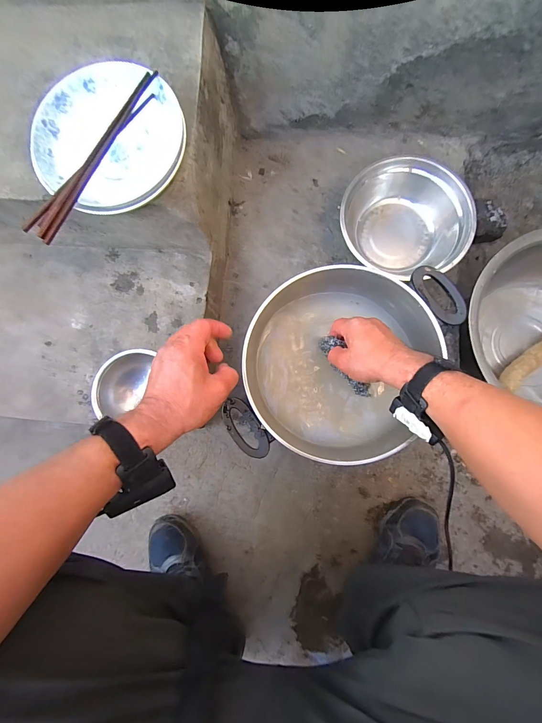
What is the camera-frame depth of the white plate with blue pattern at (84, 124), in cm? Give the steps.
Edges: (29, 135), (186, 135)
True size across the view ≈ 21.4 cm
Size in pixels = 186 - 29 = 157 px
Focal length ≈ 320 px
Distance = focal length * true size / size in pixels = 320 * 21.4 / 157 = 43.6 cm
